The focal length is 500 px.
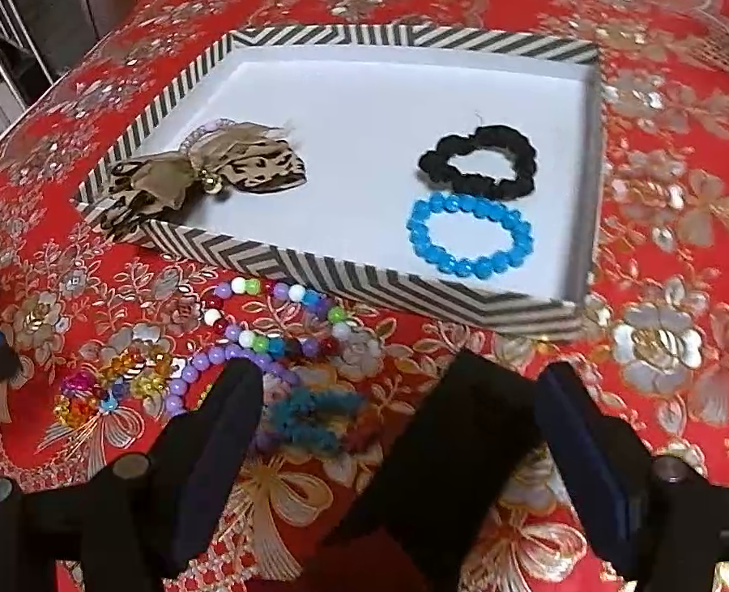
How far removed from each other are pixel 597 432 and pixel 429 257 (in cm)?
17.7

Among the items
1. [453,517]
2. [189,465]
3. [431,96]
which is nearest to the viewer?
[189,465]

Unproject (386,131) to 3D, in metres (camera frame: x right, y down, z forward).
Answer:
(0.015, -0.112, 0.326)

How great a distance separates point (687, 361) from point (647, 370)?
0.073 feet

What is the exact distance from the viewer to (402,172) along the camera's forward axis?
0.299m

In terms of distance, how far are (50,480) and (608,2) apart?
1.997 ft

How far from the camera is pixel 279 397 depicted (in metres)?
0.220

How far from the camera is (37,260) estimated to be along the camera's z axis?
0.332 m

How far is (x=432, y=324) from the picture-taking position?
241 millimetres

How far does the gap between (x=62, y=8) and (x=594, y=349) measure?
3.071 meters

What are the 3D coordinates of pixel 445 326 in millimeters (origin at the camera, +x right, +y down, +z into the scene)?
(39, 15, 239)

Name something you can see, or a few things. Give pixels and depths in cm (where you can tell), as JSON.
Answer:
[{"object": "bead strings", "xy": [252, 340]}, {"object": "cloth", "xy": [701, 252], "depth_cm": 22.7}, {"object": "bow", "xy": [211, 171], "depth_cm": 29.1}]

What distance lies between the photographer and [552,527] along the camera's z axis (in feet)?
0.577

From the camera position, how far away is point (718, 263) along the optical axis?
22.0 centimetres

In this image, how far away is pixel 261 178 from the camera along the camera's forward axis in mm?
314

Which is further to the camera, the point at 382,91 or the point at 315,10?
the point at 315,10

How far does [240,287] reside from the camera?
273mm

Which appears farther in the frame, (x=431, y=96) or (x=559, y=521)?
(x=431, y=96)
